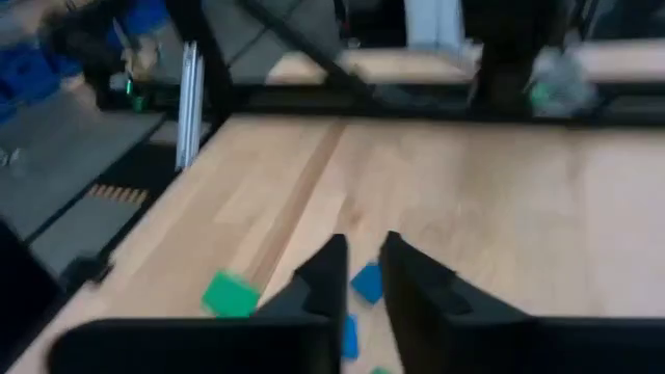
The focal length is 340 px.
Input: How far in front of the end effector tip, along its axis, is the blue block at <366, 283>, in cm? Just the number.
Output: 12.9
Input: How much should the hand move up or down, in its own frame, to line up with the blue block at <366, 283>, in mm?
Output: down: 109
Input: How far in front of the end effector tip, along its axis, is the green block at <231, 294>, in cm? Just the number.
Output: 12.3
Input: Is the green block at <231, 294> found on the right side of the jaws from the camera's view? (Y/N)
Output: N
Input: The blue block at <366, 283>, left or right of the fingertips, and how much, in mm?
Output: right: 15
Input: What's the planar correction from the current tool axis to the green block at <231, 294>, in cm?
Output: left: 9.2 and down: 11.6
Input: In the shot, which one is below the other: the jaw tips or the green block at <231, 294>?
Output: the green block at <231, 294>
